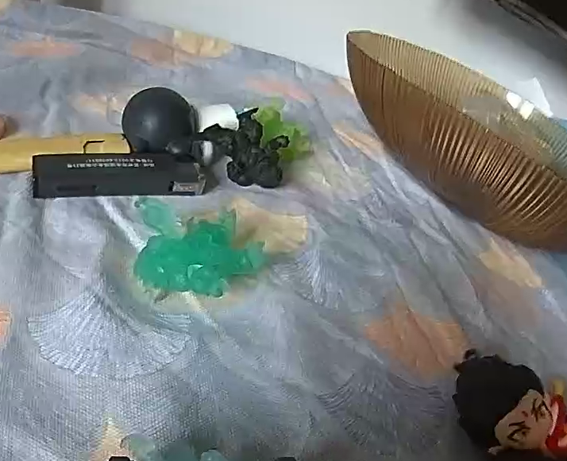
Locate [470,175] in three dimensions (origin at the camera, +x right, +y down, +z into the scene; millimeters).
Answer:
(106, -35, 265)

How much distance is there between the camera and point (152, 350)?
0.152 m

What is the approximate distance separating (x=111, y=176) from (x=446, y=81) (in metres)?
0.362

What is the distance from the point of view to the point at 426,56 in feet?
1.457

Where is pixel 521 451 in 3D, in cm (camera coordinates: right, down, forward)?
(8.6, 7.0, 14.3)

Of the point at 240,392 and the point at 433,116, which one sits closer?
the point at 240,392

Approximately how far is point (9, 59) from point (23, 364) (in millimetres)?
255

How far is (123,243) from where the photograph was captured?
191 mm

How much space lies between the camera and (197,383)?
14.7cm

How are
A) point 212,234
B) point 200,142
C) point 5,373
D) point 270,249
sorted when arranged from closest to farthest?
1. point 5,373
2. point 212,234
3. point 270,249
4. point 200,142

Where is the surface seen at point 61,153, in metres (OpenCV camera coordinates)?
(-0.102, -0.040, 0.213)

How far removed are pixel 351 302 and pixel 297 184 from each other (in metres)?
0.093

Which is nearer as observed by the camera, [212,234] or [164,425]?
[164,425]

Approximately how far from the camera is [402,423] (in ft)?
0.525

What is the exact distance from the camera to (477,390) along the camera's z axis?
16.2 centimetres

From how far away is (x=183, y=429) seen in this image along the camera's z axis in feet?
0.434

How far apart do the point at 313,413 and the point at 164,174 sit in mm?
131

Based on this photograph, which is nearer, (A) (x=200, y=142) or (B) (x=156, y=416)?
(B) (x=156, y=416)

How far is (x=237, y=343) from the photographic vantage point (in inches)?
6.55

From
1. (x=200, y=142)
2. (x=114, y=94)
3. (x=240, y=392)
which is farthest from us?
(x=114, y=94)

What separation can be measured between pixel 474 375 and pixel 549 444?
0.127 feet

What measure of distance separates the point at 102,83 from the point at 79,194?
0.147m

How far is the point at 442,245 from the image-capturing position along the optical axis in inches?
10.84
